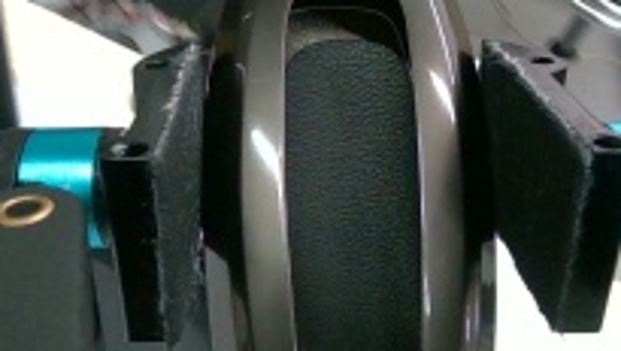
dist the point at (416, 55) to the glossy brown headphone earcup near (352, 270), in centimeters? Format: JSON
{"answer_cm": 3.4}
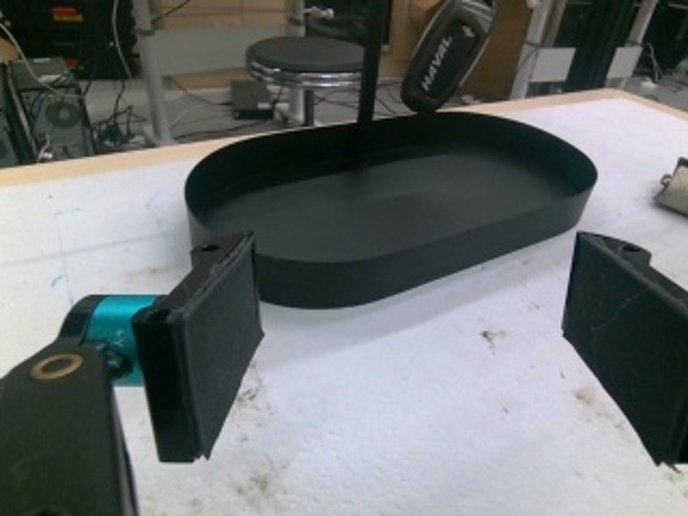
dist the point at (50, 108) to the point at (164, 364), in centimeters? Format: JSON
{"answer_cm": 164.2}
